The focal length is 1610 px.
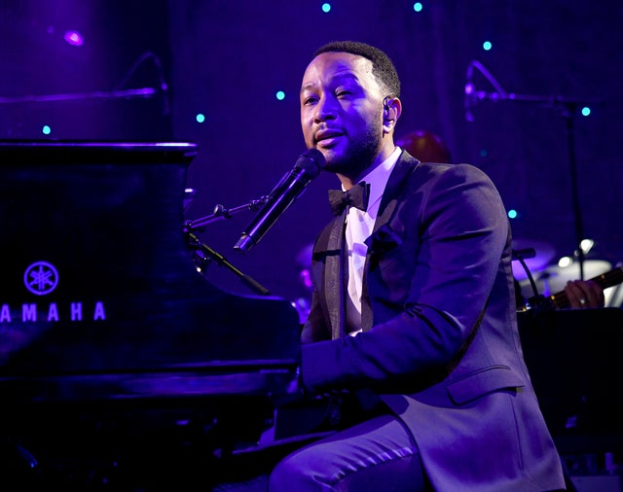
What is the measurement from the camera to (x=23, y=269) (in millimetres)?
3541

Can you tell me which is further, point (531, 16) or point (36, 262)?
point (531, 16)

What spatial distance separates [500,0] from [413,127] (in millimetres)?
1371

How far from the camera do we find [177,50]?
12.6 metres

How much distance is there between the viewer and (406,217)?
4.98m

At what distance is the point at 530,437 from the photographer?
4.59m

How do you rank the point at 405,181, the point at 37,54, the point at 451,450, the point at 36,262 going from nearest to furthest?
the point at 36,262 → the point at 451,450 → the point at 405,181 → the point at 37,54

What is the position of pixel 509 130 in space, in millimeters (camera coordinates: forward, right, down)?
(12937, 1595, -929)

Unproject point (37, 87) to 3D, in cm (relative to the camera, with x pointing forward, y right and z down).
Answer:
(1117, -191, -110)

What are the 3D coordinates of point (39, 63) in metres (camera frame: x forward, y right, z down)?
(11.24, -1.90, -1.28)

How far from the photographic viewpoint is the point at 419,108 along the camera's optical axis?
12633 mm

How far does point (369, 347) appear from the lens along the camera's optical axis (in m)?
4.22

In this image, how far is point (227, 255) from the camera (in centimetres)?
1253

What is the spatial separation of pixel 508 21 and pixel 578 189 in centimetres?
147

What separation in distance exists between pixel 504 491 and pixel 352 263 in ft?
4.26

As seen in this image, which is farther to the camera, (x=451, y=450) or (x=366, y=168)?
(x=366, y=168)

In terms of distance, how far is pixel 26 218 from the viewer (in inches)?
141

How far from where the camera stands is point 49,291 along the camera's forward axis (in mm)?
3533

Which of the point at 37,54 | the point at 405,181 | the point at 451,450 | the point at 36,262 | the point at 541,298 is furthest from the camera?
the point at 37,54

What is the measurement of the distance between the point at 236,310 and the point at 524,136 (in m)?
9.59

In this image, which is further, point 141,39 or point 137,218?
point 141,39

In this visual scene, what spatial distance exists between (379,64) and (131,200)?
2.55 metres

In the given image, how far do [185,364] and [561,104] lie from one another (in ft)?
29.4
